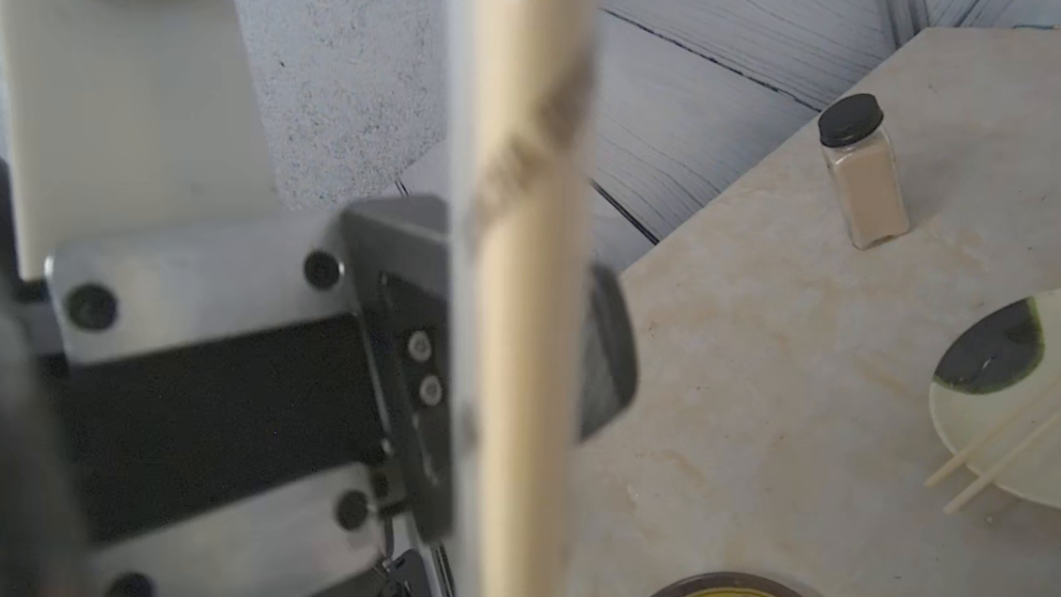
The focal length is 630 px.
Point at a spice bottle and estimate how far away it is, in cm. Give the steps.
Pixel: (856, 145)
Endpoints: (843, 98), (885, 240)
Apparent size = sqrt((885 - 843)^2 + (240 - 98)^2) = 148 px
True size ≈ 11.0 cm
Distance from the camera = focal length * true size / apparent size = 630 * 11.0 / 148 = 46.8 cm
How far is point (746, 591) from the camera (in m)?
0.376
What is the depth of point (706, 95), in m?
0.679
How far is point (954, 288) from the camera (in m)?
0.443
